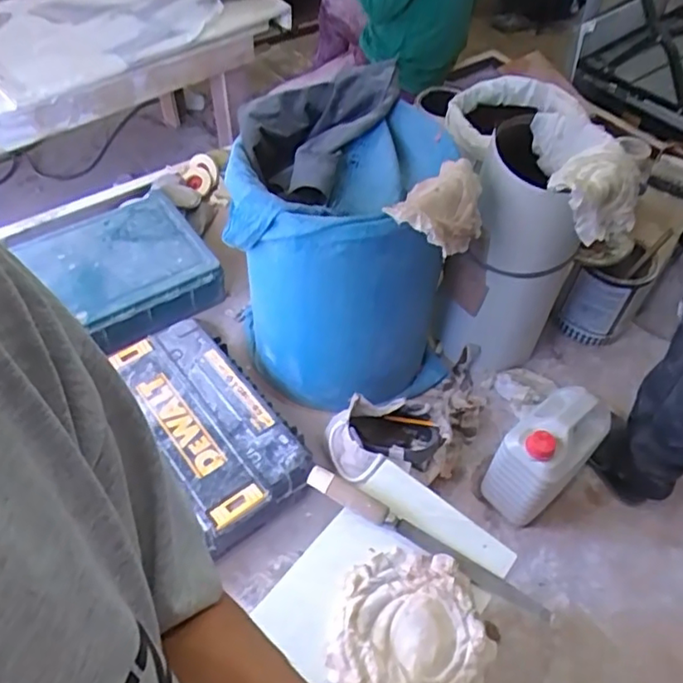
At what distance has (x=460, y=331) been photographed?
1.244 meters

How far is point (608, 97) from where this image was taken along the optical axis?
2383 millimetres

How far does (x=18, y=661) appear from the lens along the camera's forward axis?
193 millimetres

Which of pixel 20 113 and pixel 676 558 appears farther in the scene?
pixel 20 113

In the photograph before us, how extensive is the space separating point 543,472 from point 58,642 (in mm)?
854

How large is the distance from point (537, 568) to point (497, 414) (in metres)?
0.306

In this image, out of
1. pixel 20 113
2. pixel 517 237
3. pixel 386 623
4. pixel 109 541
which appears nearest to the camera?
pixel 109 541

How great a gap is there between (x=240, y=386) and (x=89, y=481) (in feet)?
2.852

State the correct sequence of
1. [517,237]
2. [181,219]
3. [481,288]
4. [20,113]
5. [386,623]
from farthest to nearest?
[20,113], [181,219], [481,288], [517,237], [386,623]

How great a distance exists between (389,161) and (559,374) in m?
0.658

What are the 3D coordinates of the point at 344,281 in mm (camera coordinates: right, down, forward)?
(5, -96, 963)

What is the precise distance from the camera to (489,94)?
1.434m

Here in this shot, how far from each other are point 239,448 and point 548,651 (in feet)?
1.987

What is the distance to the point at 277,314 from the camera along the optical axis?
3.523ft

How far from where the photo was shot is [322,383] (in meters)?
1.170

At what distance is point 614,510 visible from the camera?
1132 millimetres

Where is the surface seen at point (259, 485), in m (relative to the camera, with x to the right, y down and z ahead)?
(-0.137, 0.239, 0.999)

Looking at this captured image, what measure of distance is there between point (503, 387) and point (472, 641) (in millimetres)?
695

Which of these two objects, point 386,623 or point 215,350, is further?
point 215,350

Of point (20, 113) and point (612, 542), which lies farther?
point (20, 113)

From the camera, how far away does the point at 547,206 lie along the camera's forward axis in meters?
0.951

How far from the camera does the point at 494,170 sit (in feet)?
3.208

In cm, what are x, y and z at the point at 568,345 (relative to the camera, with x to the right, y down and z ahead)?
(53.9, 0.9, 142.8)
